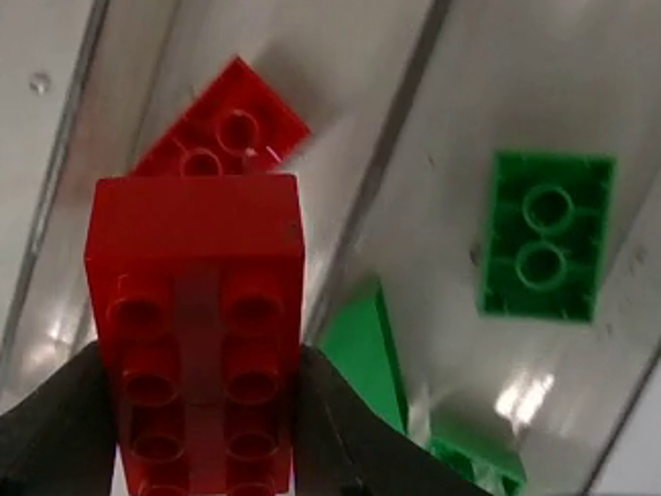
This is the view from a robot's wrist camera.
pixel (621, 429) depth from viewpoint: 0.26 meters
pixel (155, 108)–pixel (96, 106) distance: 0.04 meters
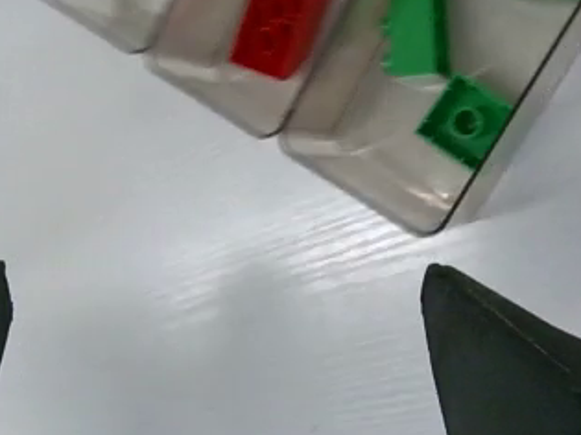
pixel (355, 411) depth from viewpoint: 0.36 meters
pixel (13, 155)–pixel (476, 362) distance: 0.39 meters
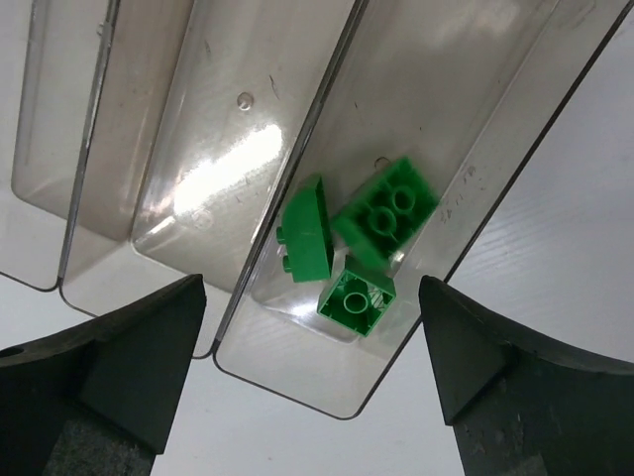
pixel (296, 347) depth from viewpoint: 0.26 meters
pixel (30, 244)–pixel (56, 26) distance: 0.12 meters
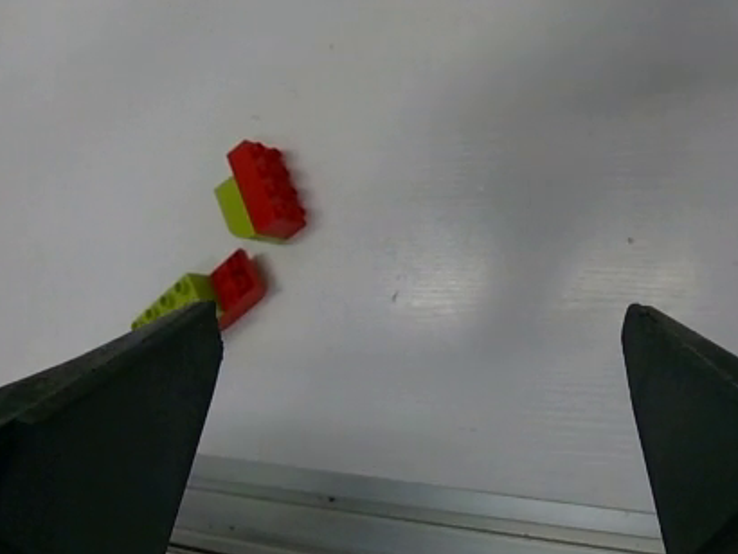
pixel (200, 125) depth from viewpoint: 0.54 meters
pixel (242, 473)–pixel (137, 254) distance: 0.19 meters
